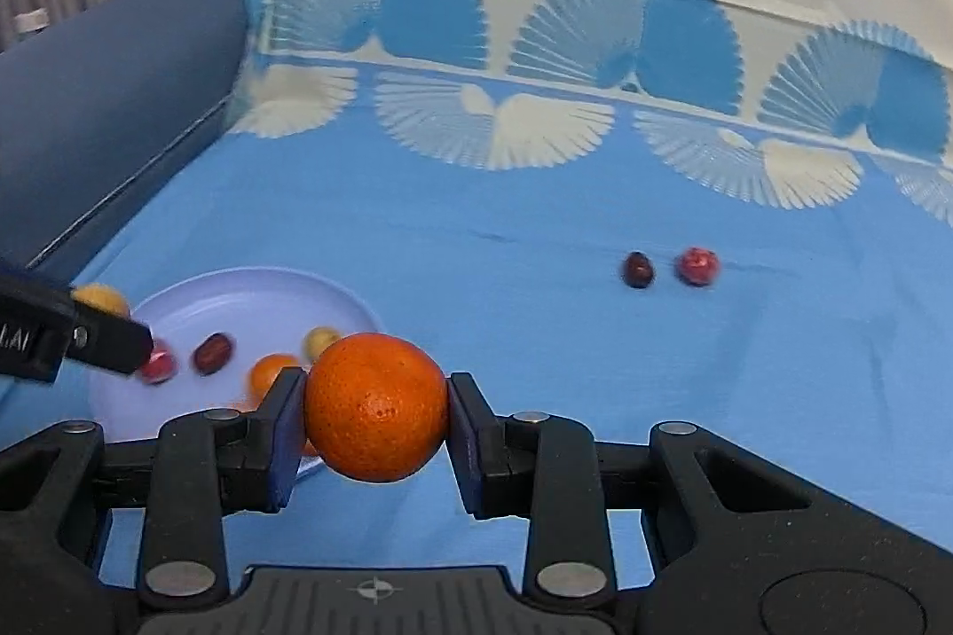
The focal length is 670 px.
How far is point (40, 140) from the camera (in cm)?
49.7
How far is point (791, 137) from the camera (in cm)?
67.1
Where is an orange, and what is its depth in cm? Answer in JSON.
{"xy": [377, 405], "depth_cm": 12.8}
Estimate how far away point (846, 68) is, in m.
0.622
